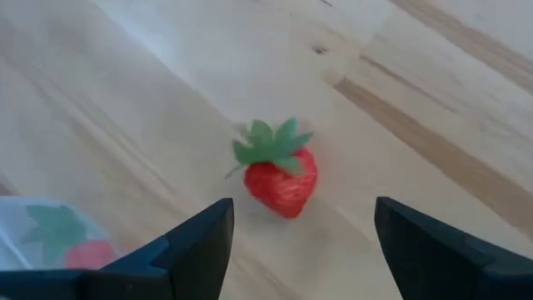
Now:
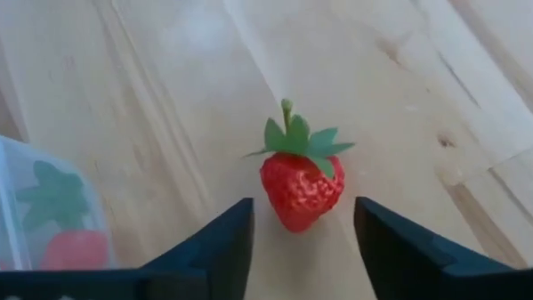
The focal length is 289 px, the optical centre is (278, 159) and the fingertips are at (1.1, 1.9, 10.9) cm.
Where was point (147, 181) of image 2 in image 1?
[126, 195]
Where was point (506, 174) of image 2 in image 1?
[373, 53]
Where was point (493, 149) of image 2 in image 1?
[356, 37]
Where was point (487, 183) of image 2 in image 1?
[362, 67]
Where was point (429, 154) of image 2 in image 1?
[311, 65]
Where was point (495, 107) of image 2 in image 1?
[346, 2]
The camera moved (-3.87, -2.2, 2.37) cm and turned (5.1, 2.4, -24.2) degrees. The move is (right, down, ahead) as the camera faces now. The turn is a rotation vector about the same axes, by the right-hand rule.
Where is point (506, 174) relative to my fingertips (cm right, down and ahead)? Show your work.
Match in image 1: (373, 53)
Lens distortion: small
Without the rotation = (373, 53) rotated by (-5.1, -2.4, 24.2) degrees = (387, 125)
Parallax in x = 387 - 506 = -119 px
Pixels from centre = 387 - 278 = 109 px
Depth = (focal length × move right - pixels from centre × move ahead) / parallax = (289 × (-3.87) - 109 × 2.37) / (-119) = (-1118.43 - 258.33) / (-119) = -1376.76 / (-119) = 11.6 cm
Right of the camera = (x - centre x) × depth / focal length = (506 - 278) × 11.6 / 289 = 9.2 cm
Down from the camera = (y - centre y) × depth / focal length = (174 - 159) × 11.6 / 289 = 0.6 cm
From the fingertips = (right, down, depth) - fingertips = (9.2, 0.6, 11.6) - (1.1, 1.9, 10.9) = (8.1, -1.3, 0.7) cm
Between the fingers? no
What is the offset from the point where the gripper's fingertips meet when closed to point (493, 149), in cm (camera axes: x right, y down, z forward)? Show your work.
Match in image 1: (356, 37)
Lens distortion: small
Without the rotation = (356, 37) rotated by (-5.1, -2.4, 24.2) degrees = (378, 105)
Parallax in x = 378 - 493 = -115 px
Pixels from centre = 378 - 278 = 100 px
Depth = (focal length × move right - pixels from centre × move ahead) / parallax = (289 × (-3.87) - 100 × 2.37) / (-115) = (-1118.43 - 237) / (-115) = -1355.43 / (-115) = 11.8 cm
Right of the camera = (x - centre x) × depth / focal length = (493 - 278) × 11.8 / 289 = 8.8 cm
Down from the camera = (y - centre y) × depth / focal length = (149 - 159) × 11.8 / 289 = -0.4 cm
From the fingertips = (right, down, depth) - fingertips = (8.8, -0.4, 11.8) - (1.1, 1.9, 10.9) = (7.7, -2.3, 0.9) cm
Between the fingers? no
